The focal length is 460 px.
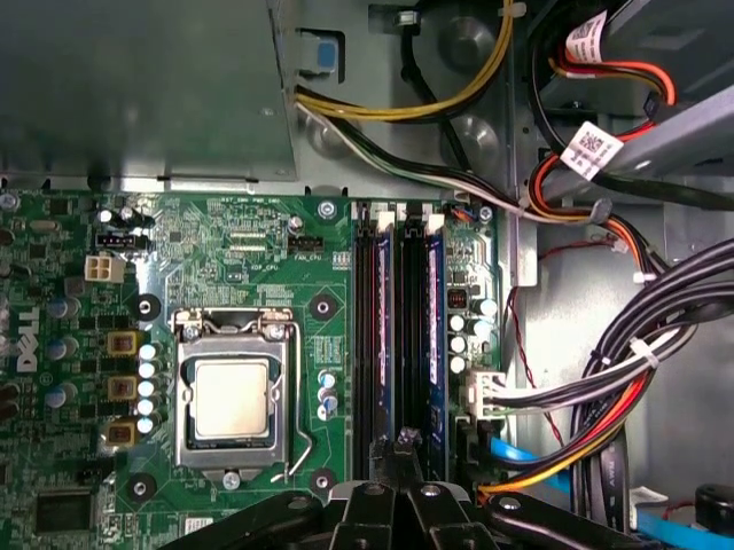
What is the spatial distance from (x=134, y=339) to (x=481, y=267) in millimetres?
152

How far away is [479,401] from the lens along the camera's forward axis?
182 millimetres

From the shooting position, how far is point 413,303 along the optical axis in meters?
0.197

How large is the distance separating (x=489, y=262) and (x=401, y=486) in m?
0.117

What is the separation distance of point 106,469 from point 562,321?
8.66 inches

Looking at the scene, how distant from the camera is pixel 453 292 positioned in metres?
0.200

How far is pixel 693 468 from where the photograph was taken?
235 mm

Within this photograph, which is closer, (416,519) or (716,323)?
(416,519)

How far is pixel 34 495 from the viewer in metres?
0.182

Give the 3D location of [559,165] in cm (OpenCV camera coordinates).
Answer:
(7.8, -4.7, 18.3)

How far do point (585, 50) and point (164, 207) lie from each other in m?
0.176

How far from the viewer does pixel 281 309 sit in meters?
0.196

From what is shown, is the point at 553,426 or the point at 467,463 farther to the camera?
the point at 553,426

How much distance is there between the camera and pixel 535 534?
93 mm

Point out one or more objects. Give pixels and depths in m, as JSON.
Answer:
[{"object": "processor socket", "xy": [234, 394], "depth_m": 0.188}, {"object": "green motherboard", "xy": [228, 248], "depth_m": 0.197}, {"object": "power supply box", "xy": [139, 81], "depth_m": 0.117}]

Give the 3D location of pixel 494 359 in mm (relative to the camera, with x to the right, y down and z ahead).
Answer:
(58, 36, 205)

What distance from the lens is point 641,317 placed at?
16.2cm

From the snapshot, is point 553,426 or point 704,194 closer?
point 704,194
